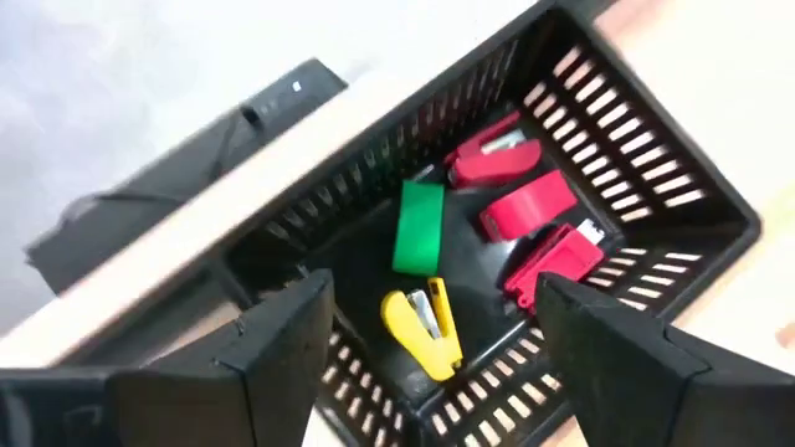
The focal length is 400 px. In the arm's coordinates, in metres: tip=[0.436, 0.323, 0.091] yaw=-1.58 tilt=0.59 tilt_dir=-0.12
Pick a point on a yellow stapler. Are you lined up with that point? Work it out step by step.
Yellow stapler: at (422, 334)
Where the gripper would land: (416, 306)
Offset right in the picture ≈ 0.002 m
Offset up in the picture ≈ -0.011 m
Picture right, in the arm's axes = (cos(yaw), sin(yaw)) = (cos(-1.58), sin(-1.58)) = (-0.009, -1.000)
Picture up, in the arm's axes = (-sin(yaw), cos(yaw)) = (1.000, -0.009)
Move = offset right · picture right + offset up · picture up = 0.002 · (-0.009, -1.000) + (-0.011) · (1.000, -0.009) = (-0.011, -0.002) m
Target = tip + move = (0.436, 0.323) + (-0.011, -0.002) = (0.425, 0.321) m
Distance to move = √((-0.011)² + (-0.002)²) = 0.011 m
Lined up (within 0.02 m)? 0.011 < 0.02, so yes
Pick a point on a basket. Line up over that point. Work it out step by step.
Basket: at (646, 163)
Where the gripper would land: (416, 306)
Offset right in the picture ≈ 0.088 m
Offset up in the picture ≈ 0.054 m
Picture right, in the arm's axes = (cos(yaw), sin(yaw)) = (cos(-1.58), sin(-1.58)) = (-0.009, -1.000)
Picture up, in the arm's axes = (-sin(yaw), cos(yaw)) = (1.000, -0.009)
Move = offset right · picture right + offset up · picture up = 0.088 · (-0.009, -1.000) + 0.054 · (1.000, -0.009) = (0.053, -0.088) m
Target = tip + move = (0.436, 0.323) + (0.053, -0.088) = (0.489, 0.235) m
Distance to move = √(0.053² + (-0.088)²) = 0.103 m
Lined up before moving (within 0.02 m)? 0.103 ≥ 0.02, so no
